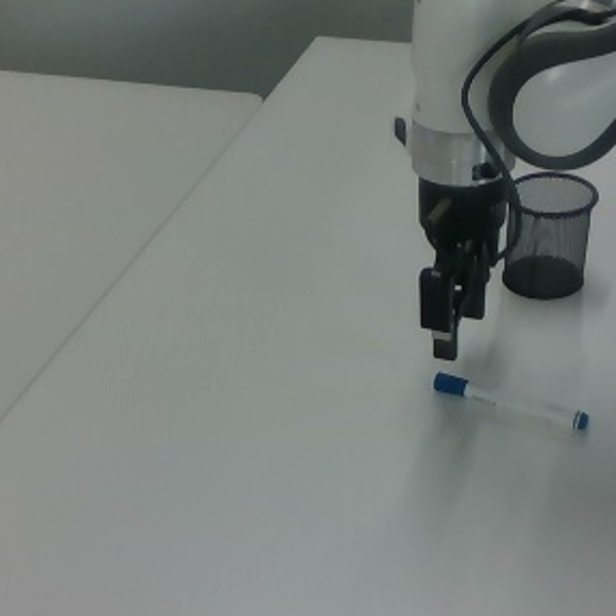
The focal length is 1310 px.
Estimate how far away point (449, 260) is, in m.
1.115
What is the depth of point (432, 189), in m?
1.092
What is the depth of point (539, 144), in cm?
93.5
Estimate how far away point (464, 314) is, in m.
1.230
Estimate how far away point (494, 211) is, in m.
1.096
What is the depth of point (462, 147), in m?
1.047
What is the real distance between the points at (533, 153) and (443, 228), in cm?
16.5
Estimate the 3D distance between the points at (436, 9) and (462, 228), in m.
0.187
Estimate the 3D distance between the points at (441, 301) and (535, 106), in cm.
22.8
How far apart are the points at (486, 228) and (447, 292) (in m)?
0.063
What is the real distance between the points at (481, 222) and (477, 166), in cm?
5.6
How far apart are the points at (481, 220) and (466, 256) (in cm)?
4.6
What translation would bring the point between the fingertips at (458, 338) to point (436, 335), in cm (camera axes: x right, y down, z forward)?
-2.7, 0.0, -5.1
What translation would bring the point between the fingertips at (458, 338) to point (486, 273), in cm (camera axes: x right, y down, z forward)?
2.4, -5.8, -0.9
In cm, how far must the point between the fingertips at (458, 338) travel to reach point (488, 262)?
7.5
